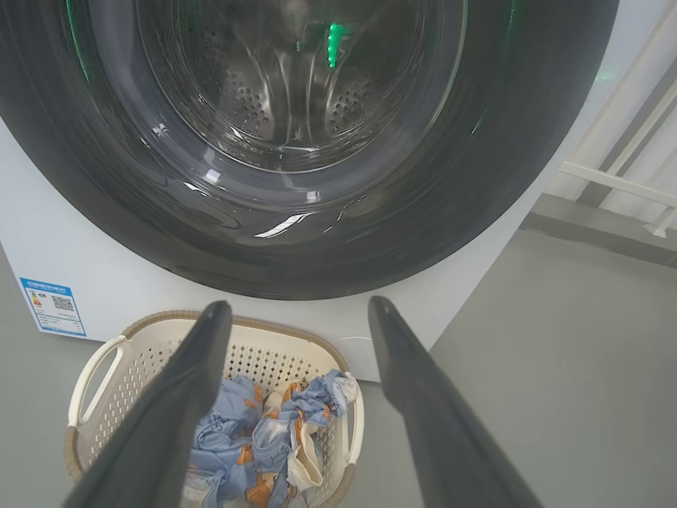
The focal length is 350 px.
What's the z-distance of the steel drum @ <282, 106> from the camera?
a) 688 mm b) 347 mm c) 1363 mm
b

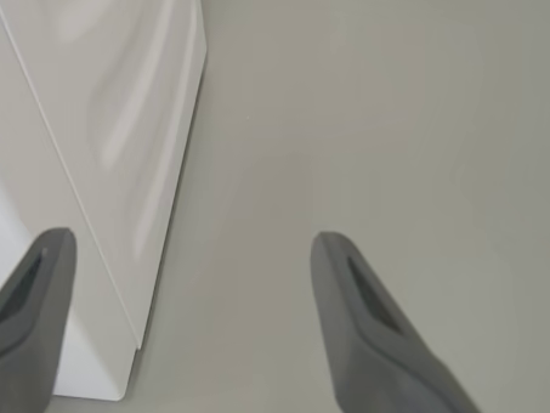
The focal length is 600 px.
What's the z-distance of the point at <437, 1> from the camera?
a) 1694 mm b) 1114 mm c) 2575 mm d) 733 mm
d

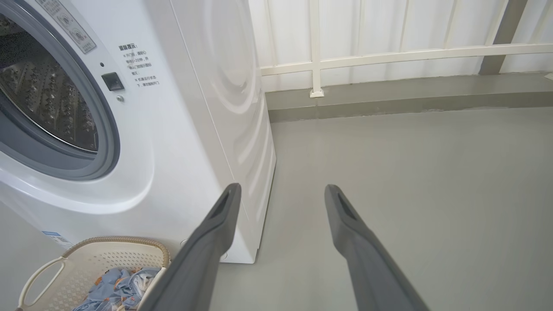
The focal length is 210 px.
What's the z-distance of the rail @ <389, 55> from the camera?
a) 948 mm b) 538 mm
a

